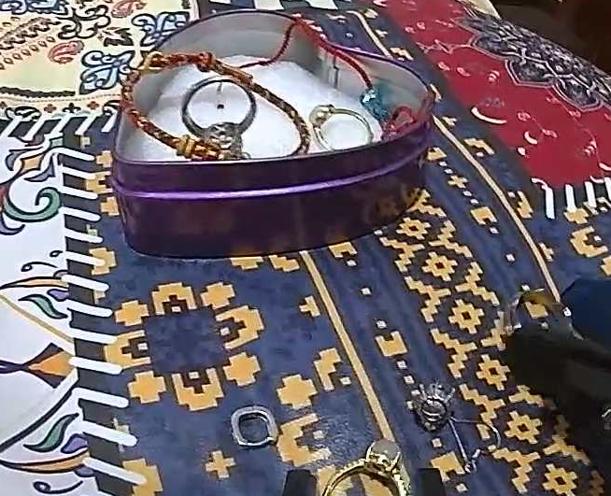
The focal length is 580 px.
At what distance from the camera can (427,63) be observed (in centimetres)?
24.9

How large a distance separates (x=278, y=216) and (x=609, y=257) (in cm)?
11.1

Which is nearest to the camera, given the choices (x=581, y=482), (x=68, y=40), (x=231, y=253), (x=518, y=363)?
(x=581, y=482)

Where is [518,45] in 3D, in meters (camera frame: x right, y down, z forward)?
(0.109, -0.112, 0.279)

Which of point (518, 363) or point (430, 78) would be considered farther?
point (430, 78)

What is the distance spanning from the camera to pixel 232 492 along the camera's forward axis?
11.8cm

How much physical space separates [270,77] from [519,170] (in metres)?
0.10

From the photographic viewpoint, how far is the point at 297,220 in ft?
0.53

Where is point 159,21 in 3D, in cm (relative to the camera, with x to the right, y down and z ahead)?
(-6.9, -10.6, 24.7)

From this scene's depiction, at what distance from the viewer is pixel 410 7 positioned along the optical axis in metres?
0.29

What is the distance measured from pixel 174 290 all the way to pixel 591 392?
11.2cm

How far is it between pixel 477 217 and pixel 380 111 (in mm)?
49

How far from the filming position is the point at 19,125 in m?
0.20

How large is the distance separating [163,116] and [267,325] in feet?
0.23

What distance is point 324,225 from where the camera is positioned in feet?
0.55

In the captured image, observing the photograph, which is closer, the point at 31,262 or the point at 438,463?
the point at 438,463

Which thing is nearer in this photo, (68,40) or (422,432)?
(422,432)

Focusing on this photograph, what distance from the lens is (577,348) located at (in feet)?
0.41

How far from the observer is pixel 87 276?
0.524ft

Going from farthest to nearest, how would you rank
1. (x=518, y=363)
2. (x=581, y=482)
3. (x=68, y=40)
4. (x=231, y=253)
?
(x=68, y=40) > (x=231, y=253) > (x=518, y=363) > (x=581, y=482)

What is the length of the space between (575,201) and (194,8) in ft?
0.63

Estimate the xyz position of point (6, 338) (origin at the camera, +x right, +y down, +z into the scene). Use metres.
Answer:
(-0.080, 0.021, 0.137)

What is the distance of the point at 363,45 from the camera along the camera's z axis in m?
0.26
